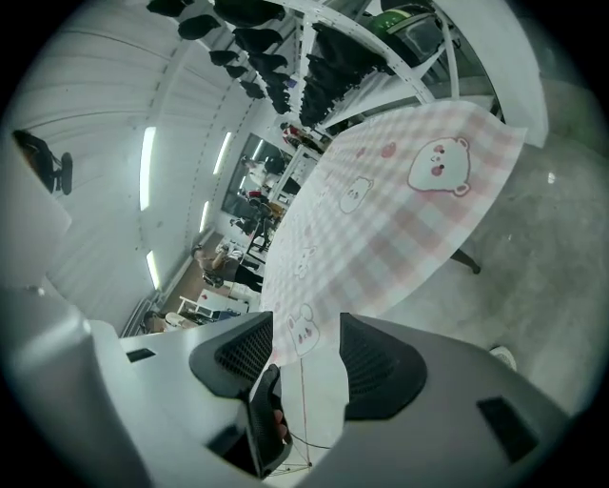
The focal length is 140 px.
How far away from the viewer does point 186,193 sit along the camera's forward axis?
310.9cm

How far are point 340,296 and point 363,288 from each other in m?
0.040

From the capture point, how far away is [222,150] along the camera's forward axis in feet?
10.909

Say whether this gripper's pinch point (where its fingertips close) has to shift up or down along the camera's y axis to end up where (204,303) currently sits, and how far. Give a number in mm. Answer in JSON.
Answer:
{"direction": "down", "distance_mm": 1723}

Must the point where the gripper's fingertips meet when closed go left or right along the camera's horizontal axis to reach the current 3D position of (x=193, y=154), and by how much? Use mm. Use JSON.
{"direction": "left", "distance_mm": 2597}

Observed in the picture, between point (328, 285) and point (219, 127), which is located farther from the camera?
point (219, 127)

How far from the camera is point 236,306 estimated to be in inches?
157.33

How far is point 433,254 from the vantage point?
0.325ft

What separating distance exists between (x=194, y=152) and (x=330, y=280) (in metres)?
4.151

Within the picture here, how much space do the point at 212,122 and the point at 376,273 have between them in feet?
14.235

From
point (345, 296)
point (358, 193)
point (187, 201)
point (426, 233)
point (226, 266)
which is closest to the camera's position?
point (426, 233)

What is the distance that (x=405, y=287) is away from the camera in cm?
11.2

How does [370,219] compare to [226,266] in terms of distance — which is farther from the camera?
[226,266]

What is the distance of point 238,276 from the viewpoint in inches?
98.40

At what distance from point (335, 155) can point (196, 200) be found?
494.9 centimetres

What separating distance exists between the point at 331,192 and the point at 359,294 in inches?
10.99

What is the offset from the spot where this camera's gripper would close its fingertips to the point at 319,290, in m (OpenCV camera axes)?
(0.033, 0.026, 0.125)

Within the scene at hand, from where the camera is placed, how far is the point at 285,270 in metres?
0.416

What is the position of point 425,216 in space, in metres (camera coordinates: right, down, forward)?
(0.122, -0.026, 0.116)

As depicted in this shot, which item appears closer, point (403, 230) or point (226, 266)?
point (403, 230)

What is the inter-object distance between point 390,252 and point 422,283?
5.0cm

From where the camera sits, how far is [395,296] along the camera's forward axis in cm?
11.7

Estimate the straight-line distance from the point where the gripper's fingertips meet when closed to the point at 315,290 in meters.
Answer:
0.140

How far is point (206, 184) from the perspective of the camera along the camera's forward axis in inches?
153.30

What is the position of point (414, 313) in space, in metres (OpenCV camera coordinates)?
(0.093, 0.059, 0.095)

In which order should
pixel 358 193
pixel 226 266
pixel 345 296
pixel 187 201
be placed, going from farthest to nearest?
pixel 187 201, pixel 226 266, pixel 358 193, pixel 345 296

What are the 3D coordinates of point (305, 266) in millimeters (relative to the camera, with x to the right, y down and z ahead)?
(5, 51, 310)
